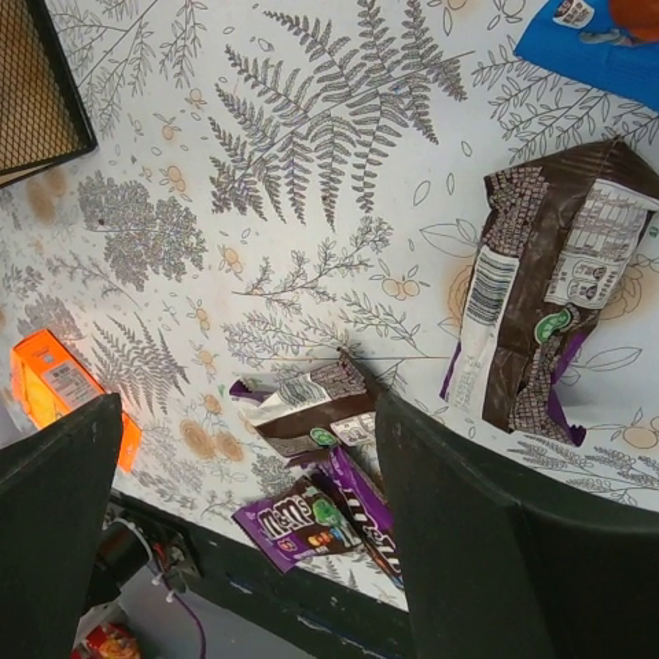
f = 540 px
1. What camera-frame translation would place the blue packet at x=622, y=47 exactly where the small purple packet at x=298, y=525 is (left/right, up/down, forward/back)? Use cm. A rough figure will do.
left by 7, down by 21 and forward by 23
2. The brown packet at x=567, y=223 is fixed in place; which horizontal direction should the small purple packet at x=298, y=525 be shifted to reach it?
right
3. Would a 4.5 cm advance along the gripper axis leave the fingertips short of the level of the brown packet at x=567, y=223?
Yes
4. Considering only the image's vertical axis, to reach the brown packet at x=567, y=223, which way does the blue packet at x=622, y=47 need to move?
down
